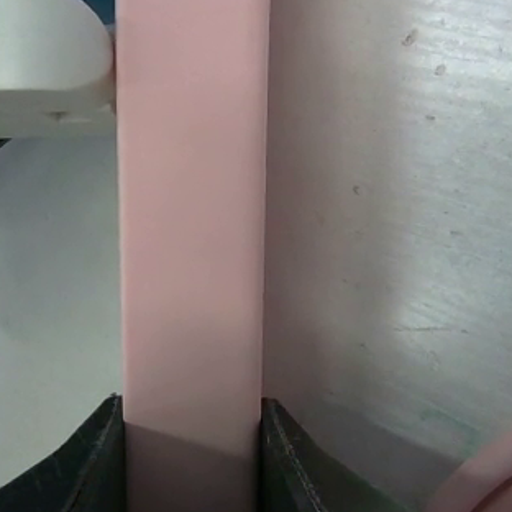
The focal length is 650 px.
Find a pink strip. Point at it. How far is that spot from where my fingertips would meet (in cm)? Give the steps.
Where the fingertips would meet: pixel (195, 414), depth ~ 14.9 cm
Pink strip: pixel (192, 228), depth ~ 11.9 cm
Forward = object depth - fingertip depth = 11.9 - 14.9 = -3.0 cm
Right of the fingertips ~ 0.0 cm
Down from the fingertips ~ -3.8 cm
Total distance = sqrt(forward**2 + right**2 + down**2) = sqrt((-3.0)**2 + 0.0**2 + (-3.8)**2) = 4.8 cm
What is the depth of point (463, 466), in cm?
13.1
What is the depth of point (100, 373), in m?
0.20
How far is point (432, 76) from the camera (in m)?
0.13
